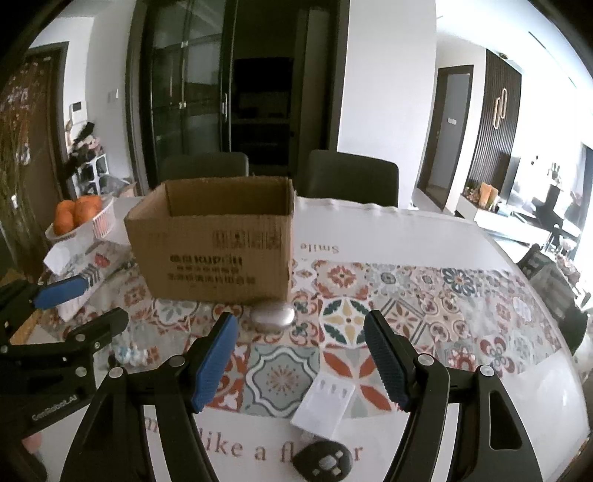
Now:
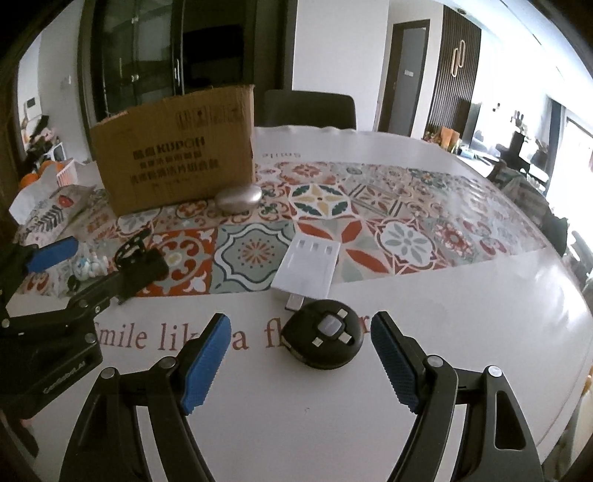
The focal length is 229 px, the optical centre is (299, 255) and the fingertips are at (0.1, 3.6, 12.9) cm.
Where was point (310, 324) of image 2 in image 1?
[313, 458]
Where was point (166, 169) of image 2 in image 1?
[204, 276]
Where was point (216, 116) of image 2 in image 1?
[254, 241]
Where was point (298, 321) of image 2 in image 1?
[305, 454]
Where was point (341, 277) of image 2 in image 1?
[350, 412]
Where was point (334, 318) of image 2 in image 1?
[331, 458]
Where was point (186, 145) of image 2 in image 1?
[223, 261]
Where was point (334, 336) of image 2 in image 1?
[328, 470]
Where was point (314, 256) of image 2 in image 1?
[329, 399]
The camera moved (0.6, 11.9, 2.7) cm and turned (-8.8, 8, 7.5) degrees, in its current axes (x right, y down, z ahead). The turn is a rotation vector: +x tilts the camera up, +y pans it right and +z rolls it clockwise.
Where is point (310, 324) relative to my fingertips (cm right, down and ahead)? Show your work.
Same point in image 1: (313, 458)
Lens distortion: too large to triangulate
Depth by eye: about 15.4 cm
Right of the camera: about 0.7 cm
Down from the camera: about 4.8 cm
From the fingertips = (right, down, depth) - fingertips = (0.7, 4.8, 15.4) - (0.1, 3.6, 12.9) = (0.6, 1.2, 2.5) cm
Between the fingers? no
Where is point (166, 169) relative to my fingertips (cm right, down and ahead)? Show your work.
Same point in image 1: (204, 276)
Lens distortion: too large to triangulate
Depth by eye: about 25.0 cm
Right of the camera: about -17.6 cm
Down from the camera: about -11.4 cm
From the fingertips = (right, down, depth) - fingertips = (-17.6, -11.4, 25.0) - (0.1, 3.6, 12.9) = (-17.7, -15.0, 12.1) cm
Between the fingers? no
